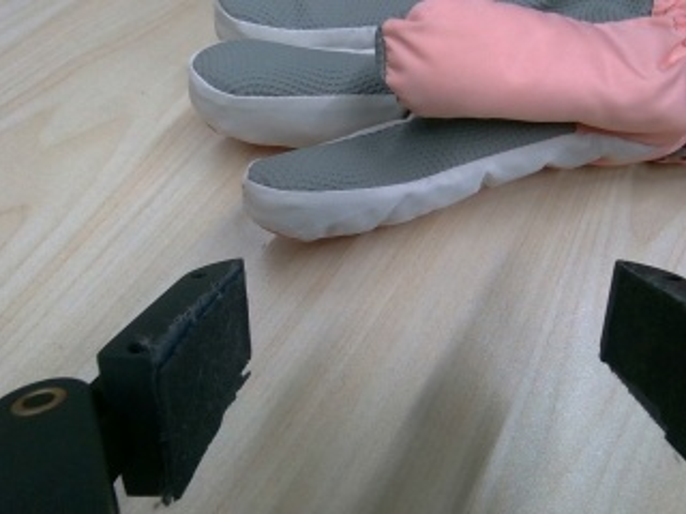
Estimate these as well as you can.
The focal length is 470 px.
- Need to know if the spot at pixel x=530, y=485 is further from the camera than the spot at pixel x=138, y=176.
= no
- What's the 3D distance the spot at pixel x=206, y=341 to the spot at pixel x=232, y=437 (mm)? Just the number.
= 54
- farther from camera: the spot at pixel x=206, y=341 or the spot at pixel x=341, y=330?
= spot at pixel x=341, y=330
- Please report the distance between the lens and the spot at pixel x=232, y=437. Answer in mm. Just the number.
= 120
